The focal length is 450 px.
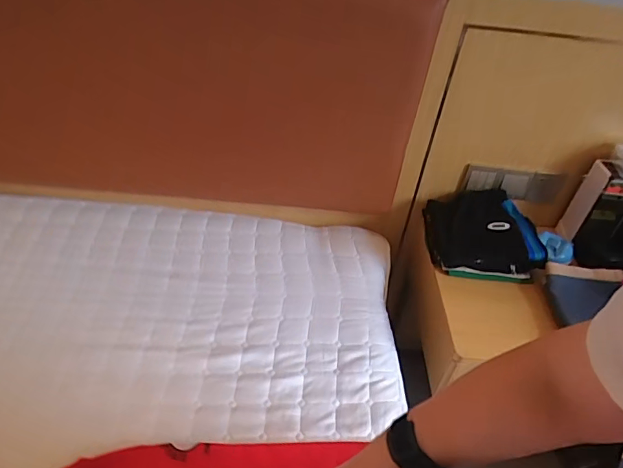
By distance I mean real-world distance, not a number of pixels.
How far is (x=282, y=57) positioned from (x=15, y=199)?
856 millimetres

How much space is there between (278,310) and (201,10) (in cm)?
63.9

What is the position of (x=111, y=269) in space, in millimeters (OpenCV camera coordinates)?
(-483, 87, 1077)

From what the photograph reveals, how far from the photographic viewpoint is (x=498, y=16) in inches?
35.29

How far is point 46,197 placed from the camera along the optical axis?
1226mm

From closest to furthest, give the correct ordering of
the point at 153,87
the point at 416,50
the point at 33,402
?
1. the point at 33,402
2. the point at 416,50
3. the point at 153,87

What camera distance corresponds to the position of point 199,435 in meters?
0.809

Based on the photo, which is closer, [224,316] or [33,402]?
[33,402]

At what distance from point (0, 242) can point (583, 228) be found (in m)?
1.476

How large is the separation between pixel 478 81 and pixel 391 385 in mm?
729

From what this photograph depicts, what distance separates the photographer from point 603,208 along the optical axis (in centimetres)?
111.8

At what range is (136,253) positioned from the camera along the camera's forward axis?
3.681ft

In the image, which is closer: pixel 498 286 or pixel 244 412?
pixel 244 412

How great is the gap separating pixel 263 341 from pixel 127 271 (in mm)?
384

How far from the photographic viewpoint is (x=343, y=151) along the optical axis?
3.640 feet

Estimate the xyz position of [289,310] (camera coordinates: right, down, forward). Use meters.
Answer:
(-0.052, 0.178, 1.033)

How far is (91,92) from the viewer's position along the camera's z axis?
98.1 centimetres

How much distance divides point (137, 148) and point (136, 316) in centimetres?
41.4

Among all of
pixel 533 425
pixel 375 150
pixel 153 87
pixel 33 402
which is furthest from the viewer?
pixel 375 150

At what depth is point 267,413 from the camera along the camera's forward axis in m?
0.847

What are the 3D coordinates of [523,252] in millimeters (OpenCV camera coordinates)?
(509, 44, 1069)

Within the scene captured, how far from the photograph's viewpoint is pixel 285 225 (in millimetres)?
1257
